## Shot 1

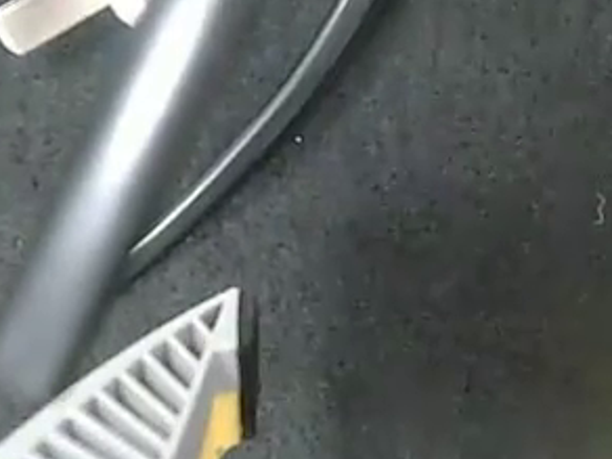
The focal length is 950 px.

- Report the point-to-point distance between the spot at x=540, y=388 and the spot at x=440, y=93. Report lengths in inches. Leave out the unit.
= 1.9
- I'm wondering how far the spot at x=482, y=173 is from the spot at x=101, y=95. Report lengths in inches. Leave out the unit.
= 2.4
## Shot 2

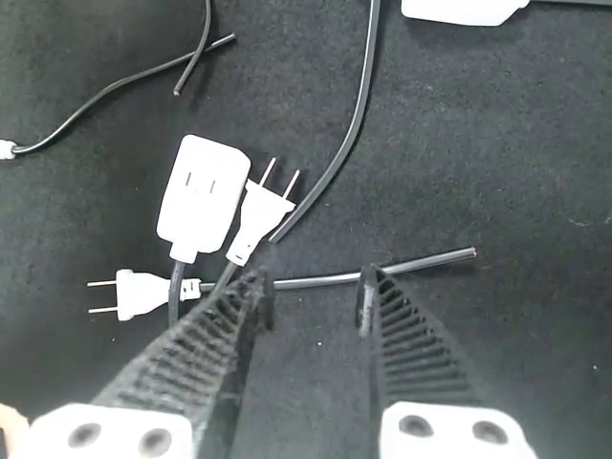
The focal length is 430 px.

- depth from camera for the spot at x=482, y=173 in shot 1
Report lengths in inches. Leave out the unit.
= 5.7
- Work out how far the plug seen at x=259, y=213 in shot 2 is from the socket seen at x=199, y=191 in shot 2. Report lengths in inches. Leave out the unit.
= 1.1
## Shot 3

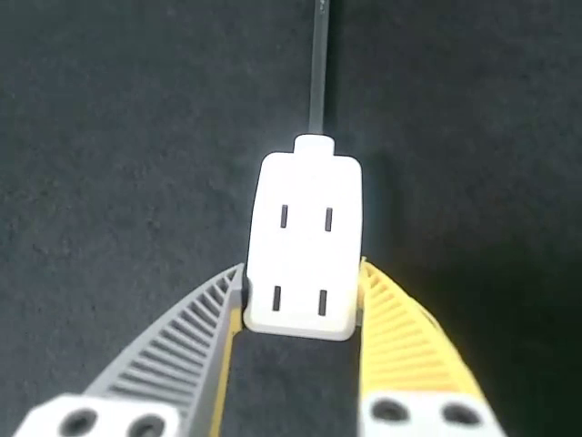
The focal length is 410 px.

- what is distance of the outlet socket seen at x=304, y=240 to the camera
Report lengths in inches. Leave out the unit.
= 4.0
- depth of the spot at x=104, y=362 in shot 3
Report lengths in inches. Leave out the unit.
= 5.5
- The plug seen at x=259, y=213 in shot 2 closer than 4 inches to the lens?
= No.
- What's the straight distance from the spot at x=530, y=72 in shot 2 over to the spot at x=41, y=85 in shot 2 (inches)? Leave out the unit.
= 9.3
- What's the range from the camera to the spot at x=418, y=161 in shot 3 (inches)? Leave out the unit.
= 4.5
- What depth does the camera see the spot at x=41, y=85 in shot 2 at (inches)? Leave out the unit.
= 8.7
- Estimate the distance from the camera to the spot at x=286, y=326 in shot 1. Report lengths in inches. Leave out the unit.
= 5.9
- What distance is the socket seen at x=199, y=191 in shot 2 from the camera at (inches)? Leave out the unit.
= 7.7
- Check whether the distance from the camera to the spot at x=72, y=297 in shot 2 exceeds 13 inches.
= No.
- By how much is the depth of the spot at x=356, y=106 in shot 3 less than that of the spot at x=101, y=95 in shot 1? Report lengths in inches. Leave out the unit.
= 1.2
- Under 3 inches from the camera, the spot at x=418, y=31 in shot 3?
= No.
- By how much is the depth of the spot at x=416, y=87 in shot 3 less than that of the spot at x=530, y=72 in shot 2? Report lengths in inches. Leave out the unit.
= 3.3
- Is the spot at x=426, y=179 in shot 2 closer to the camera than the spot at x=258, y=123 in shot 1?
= No.
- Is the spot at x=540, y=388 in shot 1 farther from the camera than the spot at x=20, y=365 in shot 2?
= No.
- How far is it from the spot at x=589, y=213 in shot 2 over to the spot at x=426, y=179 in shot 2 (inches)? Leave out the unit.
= 2.8
